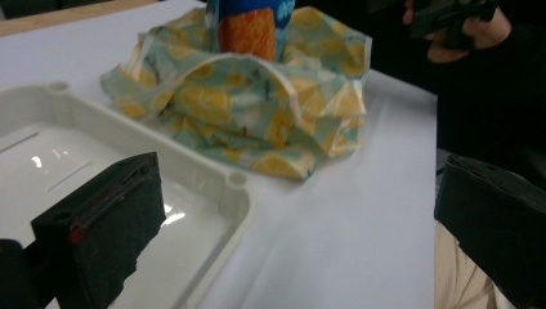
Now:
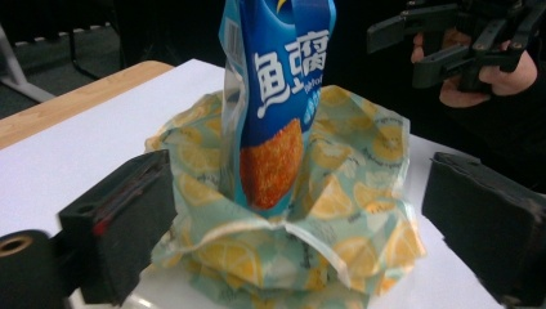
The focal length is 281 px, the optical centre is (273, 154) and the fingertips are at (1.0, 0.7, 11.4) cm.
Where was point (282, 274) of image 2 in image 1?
[247, 104]
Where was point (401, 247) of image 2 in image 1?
[345, 102]
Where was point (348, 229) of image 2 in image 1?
[301, 73]
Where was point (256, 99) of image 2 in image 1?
out of view
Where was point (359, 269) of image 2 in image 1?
[309, 108]
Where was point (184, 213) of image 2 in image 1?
[170, 68]
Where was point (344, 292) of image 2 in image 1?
[300, 148]
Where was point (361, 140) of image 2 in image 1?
[331, 62]
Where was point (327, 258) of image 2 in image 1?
[282, 83]
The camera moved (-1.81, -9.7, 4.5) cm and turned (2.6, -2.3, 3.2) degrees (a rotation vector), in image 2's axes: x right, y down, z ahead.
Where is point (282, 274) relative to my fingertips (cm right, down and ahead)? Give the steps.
Match in image 1: (247, 104)
Lens distortion: small
Without the rotation = (247, 104) rotated by (-2.6, 2.3, -3.2) degrees = (256, 118)
Shift in y = 118 − 274 = -156 px
Pixels from centre = 118 − 154 = -36 px
Depth = (focal length × move down − pixels from centre × move ahead) / shift = (281 × (-9.7) − (-36) × 4.5) / (-156) = (-2725.7 − (-162)) / (-156) = -2563.7 / (-156) = 16.4 cm
Right of the camera = (x − centre x) × depth / focal length = (282 − 273) × 16.4 / 281 = 0.5 cm
Down from the camera = (y − centre y) × depth / focal length = (274 − 154) × 16.4 / 281 = 7.0 cm
Offset = (right, down, depth) − fingertips = (0.5, 7.0, 16.4) − (1.0, 0.7, 11.4) = (-0.5, 6.3, 5.0) cm
Is that point where the fingertips would close? no
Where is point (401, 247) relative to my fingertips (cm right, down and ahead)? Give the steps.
Match in image 1: (345, 102)
Lens distortion: small
Without the rotation = (345, 102) rotated by (-2.6, 2.3, -3.2) degrees = (354, 110)
Shift in y = 110 − 247 = -137 px
Pixels from centre = 110 − 154 = -44 px
Depth = (focal length × move down − pixels from centre × move ahead) / shift = (281 × (-9.7) − (-44) × 4.5) / (-137) = (-2725.7 − (-198)) / (-137) = -2527.7 / (-137) = 18.5 cm
Right of the camera = (x − centre x) × depth / focal length = (401 − 273) × 18.5 / 281 = 8.4 cm
Down from the camera = (y − centre y) × depth / focal length = (247 − 154) × 18.5 / 281 = 6.1 cm
Offset = (right, down, depth) − fingertips = (8.4, 6.1, 18.5) − (1.0, 0.7, 11.4) = (7.4, 5.4, 7.1) cm
Is that point where the fingertips would close? no
